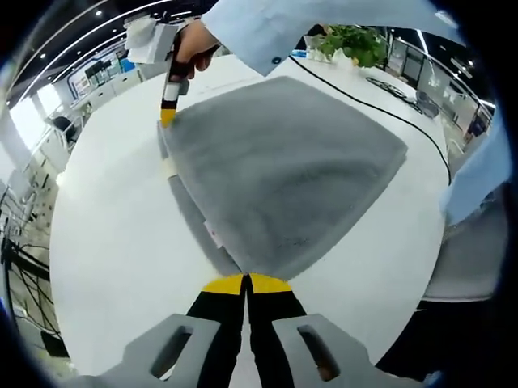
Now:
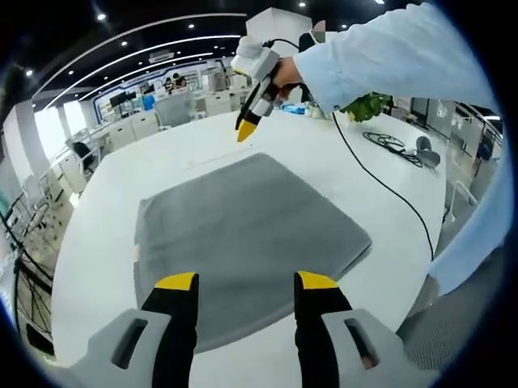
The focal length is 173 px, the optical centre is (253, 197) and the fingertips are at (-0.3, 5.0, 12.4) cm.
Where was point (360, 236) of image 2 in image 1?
[397, 141]
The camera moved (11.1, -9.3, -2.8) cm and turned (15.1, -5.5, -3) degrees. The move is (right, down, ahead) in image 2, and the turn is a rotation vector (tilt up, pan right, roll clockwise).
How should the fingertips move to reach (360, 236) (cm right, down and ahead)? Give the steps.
In image 1: (397, 141)
Lens distortion: too large to triangulate
Estimated depth ≈ 24.2 cm
Right of the camera ≈ 17.9 cm
Down from the camera ≈ 6.5 cm
Offset = (right, down, depth) - fingertips = (17.9, 6.5, 24.2) - (-0.3, 5.0, 12.4) = (18.2, 1.5, 11.8) cm
Between the fingers? no
